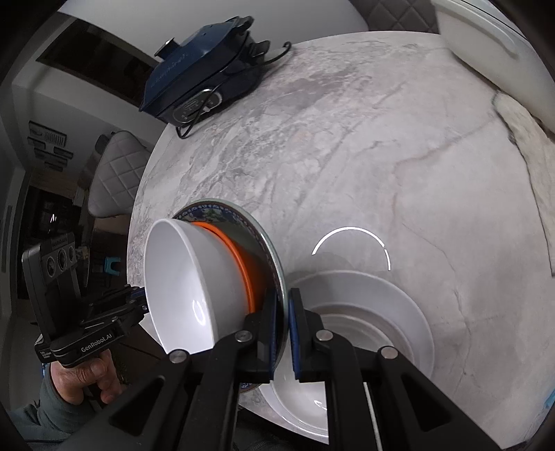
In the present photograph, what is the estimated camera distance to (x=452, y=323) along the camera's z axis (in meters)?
0.164

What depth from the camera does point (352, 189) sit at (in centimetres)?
25.4

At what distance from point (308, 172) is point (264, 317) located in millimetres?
242

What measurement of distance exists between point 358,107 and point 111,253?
3.491 meters

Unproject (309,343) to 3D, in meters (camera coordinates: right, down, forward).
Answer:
(0.012, 0.041, 0.077)

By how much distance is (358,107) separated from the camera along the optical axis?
0.267m

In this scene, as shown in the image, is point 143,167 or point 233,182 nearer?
point 233,182

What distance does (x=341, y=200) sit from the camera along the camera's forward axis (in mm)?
259

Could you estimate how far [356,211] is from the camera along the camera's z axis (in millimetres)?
247

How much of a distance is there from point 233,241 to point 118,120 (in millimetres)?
2214

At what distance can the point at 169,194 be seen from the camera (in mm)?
469

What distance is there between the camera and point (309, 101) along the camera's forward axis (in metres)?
0.313

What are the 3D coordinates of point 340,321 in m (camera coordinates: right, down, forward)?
(0.062, 0.082, 0.198)

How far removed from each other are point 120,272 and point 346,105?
300.8cm

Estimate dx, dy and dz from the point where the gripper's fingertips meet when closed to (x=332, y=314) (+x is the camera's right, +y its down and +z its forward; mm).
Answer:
(54, 38, 74)

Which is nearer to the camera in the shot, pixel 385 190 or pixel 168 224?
pixel 168 224

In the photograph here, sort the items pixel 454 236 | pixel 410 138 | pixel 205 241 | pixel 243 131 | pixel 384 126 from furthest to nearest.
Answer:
pixel 243 131 → pixel 384 126 → pixel 410 138 → pixel 454 236 → pixel 205 241

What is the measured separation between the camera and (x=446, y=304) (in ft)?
0.569

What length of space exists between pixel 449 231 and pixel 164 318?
0.304 metres

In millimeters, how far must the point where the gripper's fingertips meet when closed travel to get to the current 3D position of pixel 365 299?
120

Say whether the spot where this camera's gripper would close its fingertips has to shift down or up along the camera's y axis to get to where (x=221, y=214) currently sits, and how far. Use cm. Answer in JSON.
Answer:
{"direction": "up", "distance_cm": 5.5}

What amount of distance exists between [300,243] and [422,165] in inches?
7.57

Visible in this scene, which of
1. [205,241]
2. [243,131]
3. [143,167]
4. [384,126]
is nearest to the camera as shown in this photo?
[205,241]

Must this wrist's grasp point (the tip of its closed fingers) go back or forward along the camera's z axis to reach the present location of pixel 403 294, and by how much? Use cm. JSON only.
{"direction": "forward", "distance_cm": 5.1}

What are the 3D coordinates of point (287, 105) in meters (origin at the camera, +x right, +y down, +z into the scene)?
(0.015, -0.250, 0.336)

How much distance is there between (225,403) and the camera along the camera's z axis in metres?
0.045

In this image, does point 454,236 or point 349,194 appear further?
point 349,194
